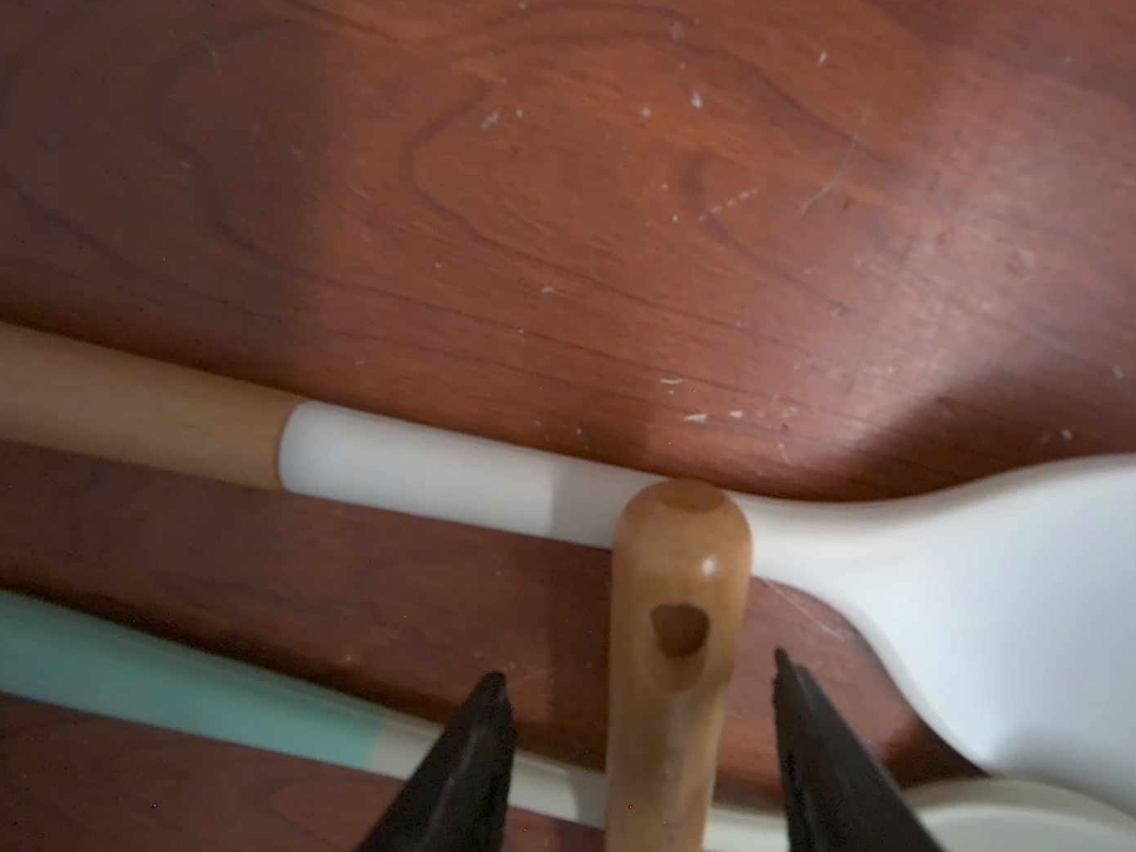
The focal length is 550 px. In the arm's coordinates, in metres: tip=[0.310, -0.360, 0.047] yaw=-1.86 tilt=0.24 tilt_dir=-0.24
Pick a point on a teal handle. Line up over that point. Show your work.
Teal handle: pixel (34, 651)
Where the gripper would land: (650, 688)
Error right in the image ≈ -0.137 m
Error up in the image ≈ -0.012 m, after correcting for the viewing angle (in raw pixels, the point is above the landing spot)
Image right, in the arm's axes = (cos(yaw), sin(yaw)) = (cos(-1.86), sin(-1.86)) = (-0.285, -0.958)
Image up, in the arm's axes = (-sin(yaw), cos(yaw)) = (0.958, -0.285)
Move = error right × image right + error up × image up = -0.137 × (-0.285, -0.958) + (-0.012) × (0.958, -0.285) = (0.028, 0.135) m
Target = tip + move = (0.310, -0.360) + (0.028, 0.135) = (0.338, -0.225) m
Length of the move = √(0.028² + 0.135²) = 0.138 m
Lined up before moving (within 0.02 m)? 0.138 ≥ 0.02, so no
